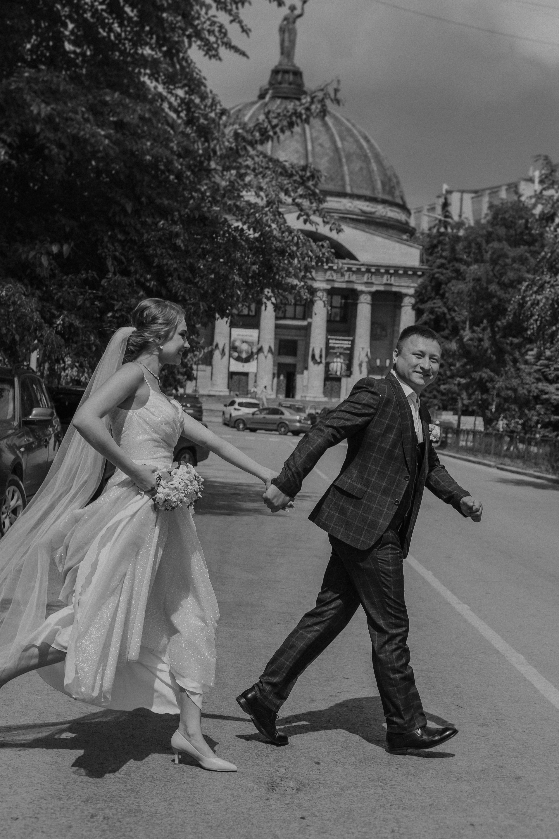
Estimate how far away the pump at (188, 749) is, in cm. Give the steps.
Edges: (173, 733), (236, 771)
True size: about 27.0 cm
Size in pixels = sqrt((236 - 173)^2 + (771 - 733)^2) = 74 px
Focal length: about 1350 px
Depth = focal length * true size / size in pixels = 1350 * 27.0 / 74 = 492.6 cm
